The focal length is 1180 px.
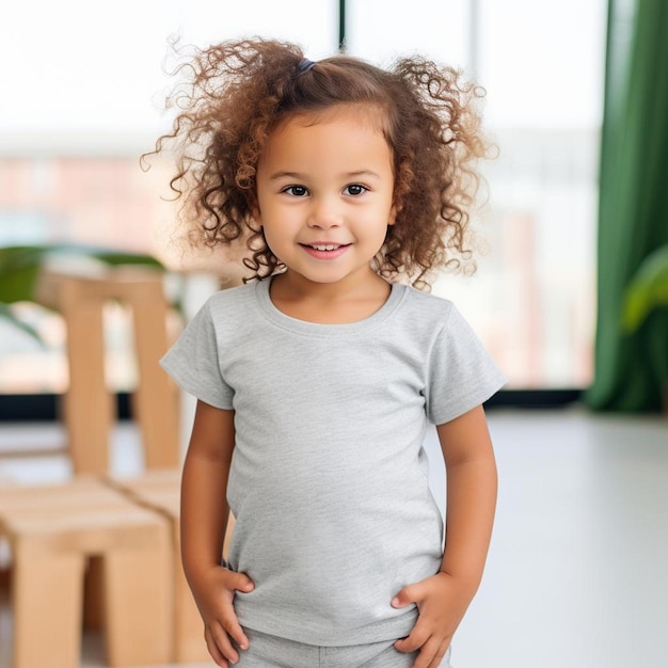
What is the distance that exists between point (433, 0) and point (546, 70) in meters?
0.52

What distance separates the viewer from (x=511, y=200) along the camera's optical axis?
467cm

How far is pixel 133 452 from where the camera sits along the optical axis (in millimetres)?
3867

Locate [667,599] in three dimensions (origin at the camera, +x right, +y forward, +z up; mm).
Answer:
(647, 2285, -515)

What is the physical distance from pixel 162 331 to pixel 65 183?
2.60m

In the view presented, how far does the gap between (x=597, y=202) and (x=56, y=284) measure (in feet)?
9.02

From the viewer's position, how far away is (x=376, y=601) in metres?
0.95

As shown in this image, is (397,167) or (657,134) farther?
(657,134)

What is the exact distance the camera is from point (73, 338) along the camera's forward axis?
7.36 ft

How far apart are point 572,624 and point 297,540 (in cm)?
130

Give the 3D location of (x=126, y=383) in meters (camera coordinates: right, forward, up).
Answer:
(-0.82, 4.63, -0.20)

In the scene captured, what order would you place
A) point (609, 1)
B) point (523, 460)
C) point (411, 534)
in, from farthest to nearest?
point (609, 1)
point (523, 460)
point (411, 534)

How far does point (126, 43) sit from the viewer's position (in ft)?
14.4

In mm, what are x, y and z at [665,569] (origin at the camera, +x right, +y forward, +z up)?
(702, 2494, -498)

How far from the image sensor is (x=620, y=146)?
4.43m

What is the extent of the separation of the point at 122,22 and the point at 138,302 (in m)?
2.50

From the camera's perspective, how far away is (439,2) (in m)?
4.47

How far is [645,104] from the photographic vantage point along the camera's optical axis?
4379 mm

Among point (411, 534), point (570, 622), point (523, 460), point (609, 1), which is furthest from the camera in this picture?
point (609, 1)

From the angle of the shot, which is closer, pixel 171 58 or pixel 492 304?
pixel 171 58

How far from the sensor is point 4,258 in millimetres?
2492

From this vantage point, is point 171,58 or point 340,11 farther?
point 340,11

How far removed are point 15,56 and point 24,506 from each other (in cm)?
288
